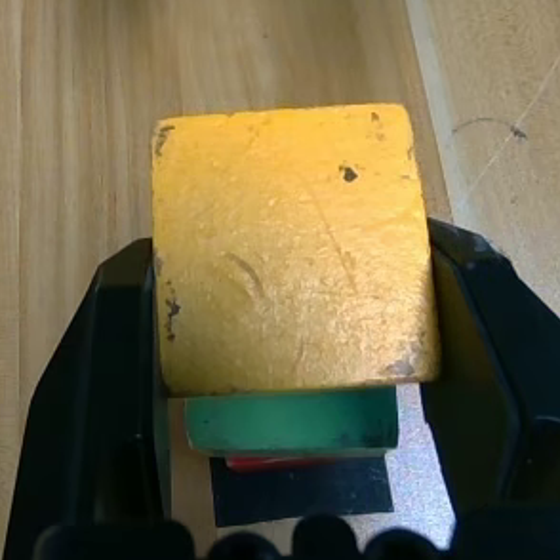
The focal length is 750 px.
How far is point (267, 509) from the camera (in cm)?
20.0
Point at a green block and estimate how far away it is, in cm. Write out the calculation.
Position in the image: (345, 421)
Edges: (187, 425), (397, 420)
Size in pixels = sqrt((397 - 187)**2 + (425 - 420)**2) = 210 px
Physical size ~ 3.3 cm
Depth = focal length * physical size / size in pixels = 750 * 3.3 / 210 = 11.8 cm
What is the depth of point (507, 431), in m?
0.085
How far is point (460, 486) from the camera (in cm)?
10.4
